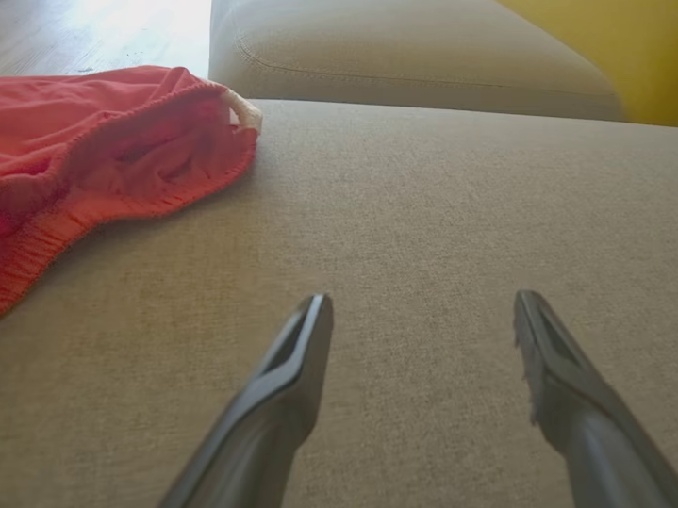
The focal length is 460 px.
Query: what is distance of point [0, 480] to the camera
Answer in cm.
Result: Point [0, 480] sits about 12.6 cm away.
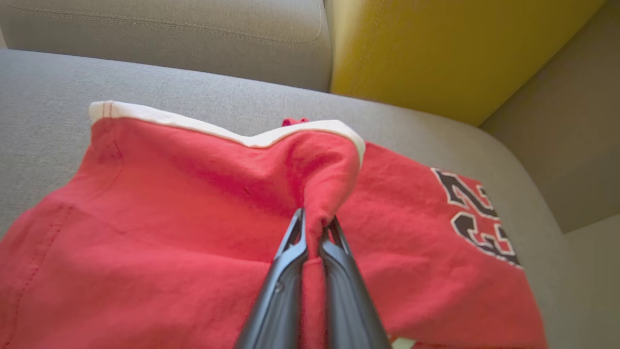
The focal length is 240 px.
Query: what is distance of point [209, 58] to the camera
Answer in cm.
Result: Point [209, 58] sits about 40.4 cm away.
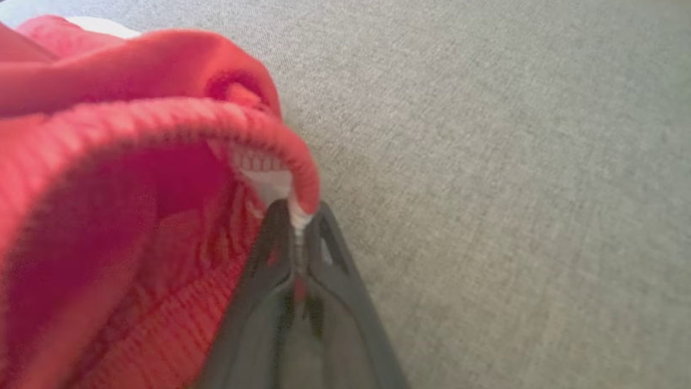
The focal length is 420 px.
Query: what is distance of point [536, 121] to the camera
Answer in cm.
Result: Point [536, 121] sits about 14.9 cm away.
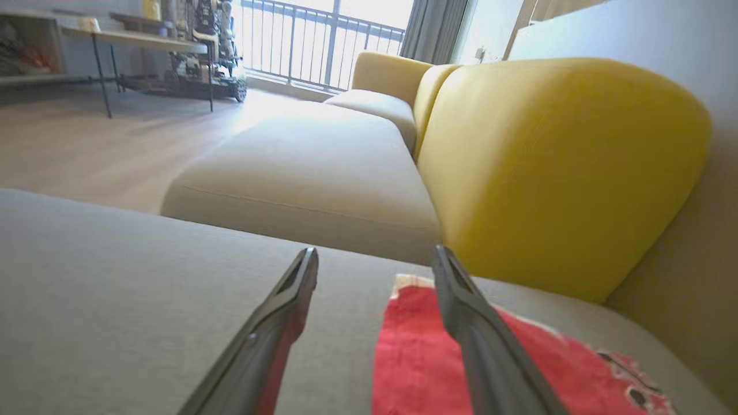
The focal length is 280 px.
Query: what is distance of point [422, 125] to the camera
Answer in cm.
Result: Point [422, 125] sits about 163.1 cm away.
